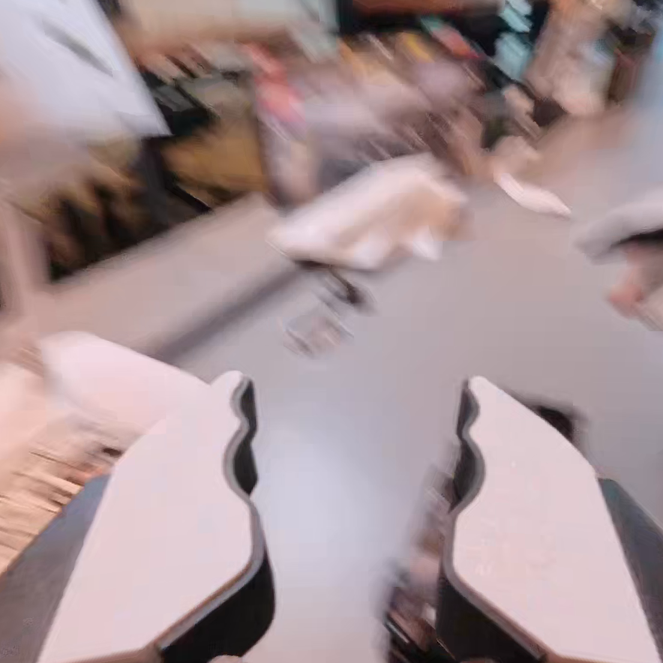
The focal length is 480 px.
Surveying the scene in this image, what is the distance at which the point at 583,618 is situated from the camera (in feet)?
0.190

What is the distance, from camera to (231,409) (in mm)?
108

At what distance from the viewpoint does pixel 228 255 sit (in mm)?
543

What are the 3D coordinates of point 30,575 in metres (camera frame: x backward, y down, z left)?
(-0.068, 0.036, 0.044)

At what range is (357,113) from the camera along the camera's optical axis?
58.9 cm

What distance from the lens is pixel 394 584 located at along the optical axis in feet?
0.638

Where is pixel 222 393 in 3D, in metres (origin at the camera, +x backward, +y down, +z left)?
(-0.115, 0.016, 0.026)

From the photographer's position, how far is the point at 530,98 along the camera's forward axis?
0.936 meters

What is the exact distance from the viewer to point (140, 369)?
0.378 meters

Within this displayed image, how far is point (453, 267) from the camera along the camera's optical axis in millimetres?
491

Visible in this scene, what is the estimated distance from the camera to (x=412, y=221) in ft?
1.753

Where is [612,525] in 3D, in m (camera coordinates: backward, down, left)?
(-0.073, 0.032, -0.047)
